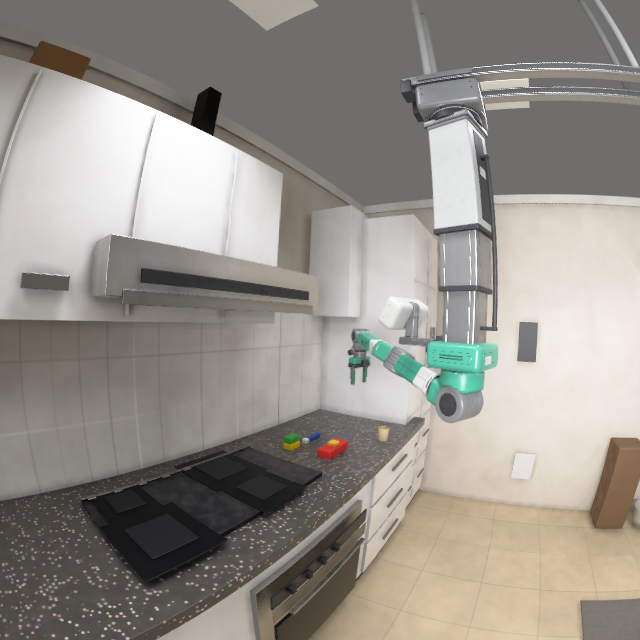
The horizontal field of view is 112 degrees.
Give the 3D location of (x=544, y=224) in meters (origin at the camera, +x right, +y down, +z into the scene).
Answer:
(1.858, -0.790, 2.184)

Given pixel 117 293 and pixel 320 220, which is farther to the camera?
pixel 320 220

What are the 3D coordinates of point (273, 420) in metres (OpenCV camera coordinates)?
(-0.288, 0.621, 1.944)

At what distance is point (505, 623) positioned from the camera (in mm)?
995

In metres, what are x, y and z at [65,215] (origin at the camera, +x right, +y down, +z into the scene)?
(-0.700, -0.288, 0.677)

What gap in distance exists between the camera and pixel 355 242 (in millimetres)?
2154

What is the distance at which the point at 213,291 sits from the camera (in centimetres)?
101.4

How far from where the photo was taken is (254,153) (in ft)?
5.90

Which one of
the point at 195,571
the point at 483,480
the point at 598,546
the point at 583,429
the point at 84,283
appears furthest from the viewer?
the point at 483,480

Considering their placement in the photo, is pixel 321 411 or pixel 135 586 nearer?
pixel 135 586

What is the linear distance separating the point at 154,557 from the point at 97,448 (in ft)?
1.94

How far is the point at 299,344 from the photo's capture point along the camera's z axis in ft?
7.07

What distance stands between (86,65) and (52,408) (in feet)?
3.98

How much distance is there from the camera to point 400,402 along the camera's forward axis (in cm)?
207.0

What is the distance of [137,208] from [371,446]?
1.56 m

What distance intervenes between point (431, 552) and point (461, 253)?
6.692 feet

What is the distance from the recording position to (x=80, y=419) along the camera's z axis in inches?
37.68

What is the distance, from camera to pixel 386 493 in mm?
1712

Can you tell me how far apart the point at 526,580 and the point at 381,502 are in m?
1.16

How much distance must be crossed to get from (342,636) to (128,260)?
1877 millimetres

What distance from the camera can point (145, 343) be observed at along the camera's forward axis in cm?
121.8

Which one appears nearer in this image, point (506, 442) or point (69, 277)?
point (69, 277)

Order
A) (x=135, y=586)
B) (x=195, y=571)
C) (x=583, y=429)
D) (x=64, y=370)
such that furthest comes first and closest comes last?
(x=583, y=429) > (x=64, y=370) > (x=195, y=571) > (x=135, y=586)
